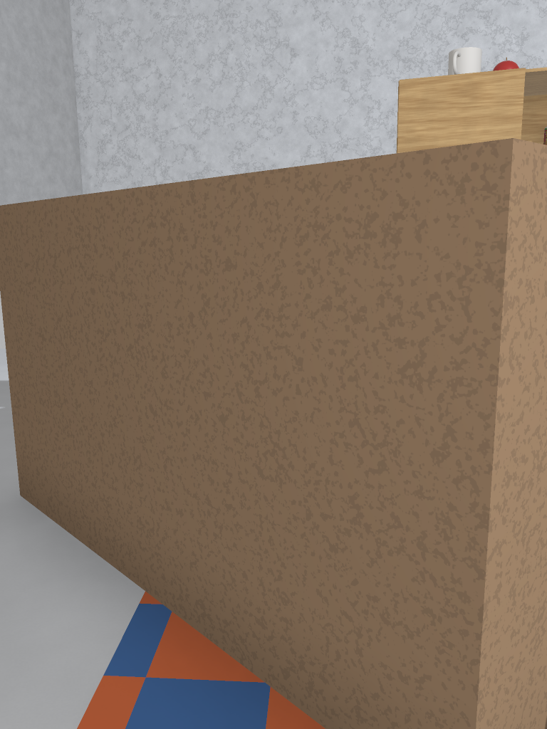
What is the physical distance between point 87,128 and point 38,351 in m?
3.887

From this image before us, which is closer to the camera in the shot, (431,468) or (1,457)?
(431,468)

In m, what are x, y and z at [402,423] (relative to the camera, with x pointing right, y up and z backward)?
(0.032, -0.015, -0.155)

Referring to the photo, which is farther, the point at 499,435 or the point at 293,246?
the point at 293,246

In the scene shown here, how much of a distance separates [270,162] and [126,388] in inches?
133.18

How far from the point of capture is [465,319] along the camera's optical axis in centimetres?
13.8

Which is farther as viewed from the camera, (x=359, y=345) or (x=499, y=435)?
(x=359, y=345)

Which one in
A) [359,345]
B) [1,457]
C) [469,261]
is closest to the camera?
[469,261]

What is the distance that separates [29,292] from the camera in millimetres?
319

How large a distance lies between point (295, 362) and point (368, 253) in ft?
0.134

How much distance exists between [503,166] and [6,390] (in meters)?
0.613

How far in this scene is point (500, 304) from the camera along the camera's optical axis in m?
0.131

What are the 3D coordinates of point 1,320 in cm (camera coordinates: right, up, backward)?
(-41.6, 6.7, -94.2)

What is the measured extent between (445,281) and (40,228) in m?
0.223

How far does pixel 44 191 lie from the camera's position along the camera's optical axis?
11.678 ft

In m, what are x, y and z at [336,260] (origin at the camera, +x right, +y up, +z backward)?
(0.017, 0.027, -0.163)

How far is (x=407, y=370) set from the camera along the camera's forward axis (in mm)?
151

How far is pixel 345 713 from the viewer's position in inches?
7.31

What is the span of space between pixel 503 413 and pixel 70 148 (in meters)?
4.054

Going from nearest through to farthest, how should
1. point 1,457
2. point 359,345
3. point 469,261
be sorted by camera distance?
point 469,261 < point 359,345 < point 1,457

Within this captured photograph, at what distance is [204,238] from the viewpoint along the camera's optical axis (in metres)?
0.203

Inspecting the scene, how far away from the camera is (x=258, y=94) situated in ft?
11.132

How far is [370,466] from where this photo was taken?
0.164m
